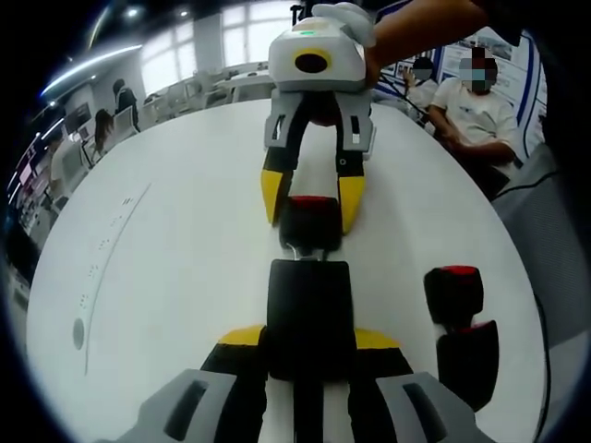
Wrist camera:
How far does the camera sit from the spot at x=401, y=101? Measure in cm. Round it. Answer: The camera is separated from the spot at x=401, y=101 by 134 centimeters.
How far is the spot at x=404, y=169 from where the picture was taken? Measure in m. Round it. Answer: In this image, the depth of the spot at x=404, y=169 is roughly 0.25 meters.
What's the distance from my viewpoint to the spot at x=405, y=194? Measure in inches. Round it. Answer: Measured from the camera, the spot at x=405, y=194 is 8 inches away.
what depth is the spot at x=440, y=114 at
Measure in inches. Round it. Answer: The spot at x=440, y=114 lies at roughly 28 inches from the camera.
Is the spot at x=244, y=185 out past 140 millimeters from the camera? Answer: Yes
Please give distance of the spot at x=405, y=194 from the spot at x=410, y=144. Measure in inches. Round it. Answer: A string stretched from the spot at x=405, y=194 to the spot at x=410, y=144 would measure 7 inches.
